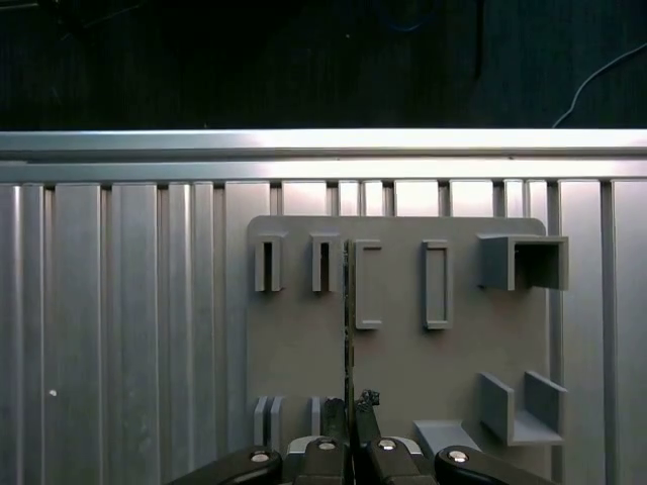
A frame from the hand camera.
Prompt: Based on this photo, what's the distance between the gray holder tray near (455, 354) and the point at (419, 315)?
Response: 3.7 centimetres.

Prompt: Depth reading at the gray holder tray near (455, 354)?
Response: 27.5 centimetres.

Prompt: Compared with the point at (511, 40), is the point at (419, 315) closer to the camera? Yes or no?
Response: Yes.

